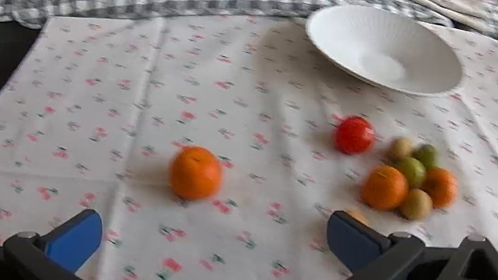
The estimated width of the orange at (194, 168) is 4.0 centimetres.
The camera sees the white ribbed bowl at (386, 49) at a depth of 44.1 centimetres.
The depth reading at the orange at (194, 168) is 26.3 centimetres.
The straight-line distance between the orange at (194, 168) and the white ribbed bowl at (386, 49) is 34.6 centimetres.
